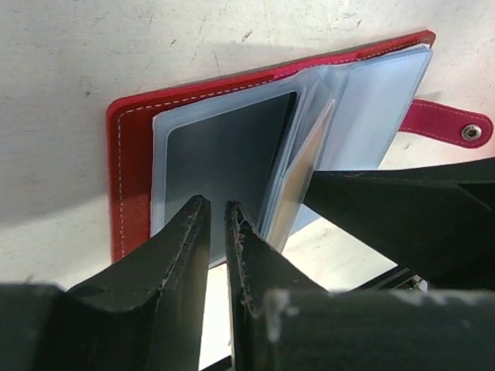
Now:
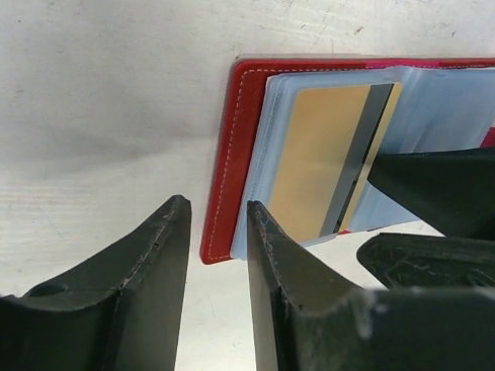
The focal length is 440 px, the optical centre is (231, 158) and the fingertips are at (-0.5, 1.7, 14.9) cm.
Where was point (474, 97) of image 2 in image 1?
[394, 80]
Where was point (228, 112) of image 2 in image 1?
[110, 165]
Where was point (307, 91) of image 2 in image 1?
[199, 119]
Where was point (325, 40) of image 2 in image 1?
[205, 54]
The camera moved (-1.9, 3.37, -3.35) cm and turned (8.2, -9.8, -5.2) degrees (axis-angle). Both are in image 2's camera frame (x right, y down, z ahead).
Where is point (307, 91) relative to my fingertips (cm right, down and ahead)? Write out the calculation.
Match in image 1: (199, 119)
Lens distortion: small
Without the rotation = (199, 119) rotated by (-8.2, 9.8, 5.2) degrees = (275, 183)
Disparity in y = 183 - 91 = 92 px
Pixels from centre = 183 - 158 = 25 px
Depth = (focal length × move down - pixels from centre × move ahead) / disparity = (440 × 3.37 - 25 × (-3.35)) / 92 = (1482.8 - (-83.75)) / 92 = 1566.55 / 92 = 17.0 cm
Right of the camera = (x - centre x) × depth / focal length = (307 - 231) × 17.0 / 440 = 2.9 cm
Down from the camera = (y - centre y) × depth / focal length = (91 - 158) × 17.0 / 440 = -2.6 cm
From the fingertips = (right, down, depth) - fingertips = (2.9, -2.6, 17.0) - (-0.5, 1.7, 14.9) = (3.4, -4.3, 2.1) cm
Between the fingers? no
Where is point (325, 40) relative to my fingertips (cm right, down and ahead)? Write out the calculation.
Match in image 1: (205, 54)
Lens distortion: small
Without the rotation = (205, 54) rotated by (-8.2, 9.8, 5.2) degrees = (287, 120)
Disparity in y = 120 - 40 = 80 px
Pixels from centre = 120 - 158 = -38 px
Depth = (focal length × move down - pixels from centre × move ahead) / disparity = (440 × 3.37 - (-38) × (-3.35)) / 80 = (1482.8 - 127.3) / 80 = 1355.5 / 80 = 16.9 cm
Right of the camera = (x - centre x) × depth / focal length = (325 - 231) × 16.9 / 440 = 3.6 cm
Down from the camera = (y - centre y) × depth / focal length = (40 - 158) × 16.9 / 440 = -4.5 cm
From the fingertips = (right, down, depth) - fingertips = (3.6, -4.5, 16.9) - (-0.5, 1.7, 14.9) = (4.1, -6.2, 2.0) cm
Between the fingers? no
